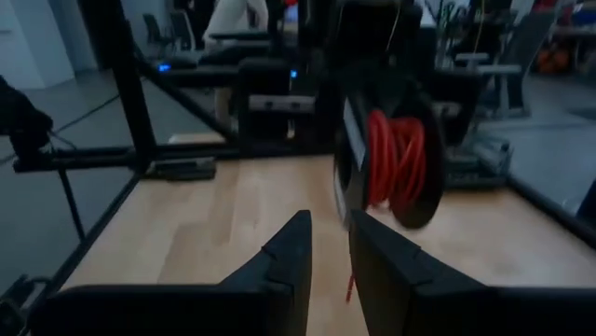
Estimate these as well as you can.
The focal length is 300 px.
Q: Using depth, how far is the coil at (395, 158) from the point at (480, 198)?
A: 477 millimeters.
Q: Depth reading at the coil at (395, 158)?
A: 163 millimeters.
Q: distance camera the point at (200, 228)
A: 477 millimeters.
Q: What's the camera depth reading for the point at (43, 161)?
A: 650 millimeters.
